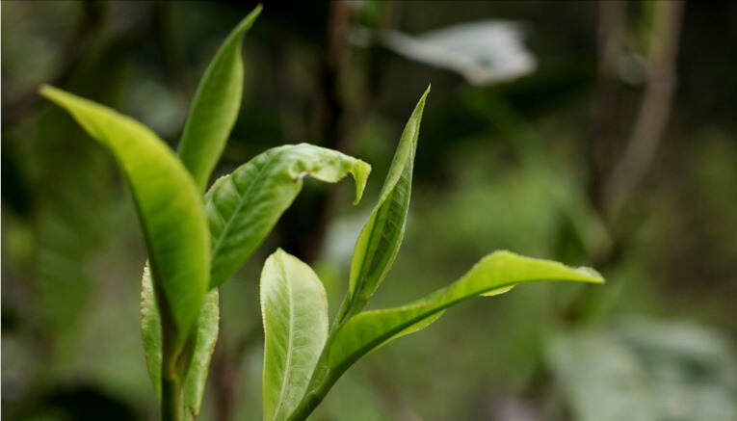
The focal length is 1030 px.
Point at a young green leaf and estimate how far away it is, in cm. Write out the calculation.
Position in the image: (425, 315)
Opposite edges: (292, 413), (590, 269)
Span in the image = sqrt((590 - 292)**2 + (413 - 269)**2) = 331 px
Real span ~ 5.2 cm
Distance from the camera = focal length * real span / span in the image = 1030 * 5.2 / 331 = 16.2 cm
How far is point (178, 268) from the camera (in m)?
0.152
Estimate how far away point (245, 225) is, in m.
0.165
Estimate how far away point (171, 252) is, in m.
0.151
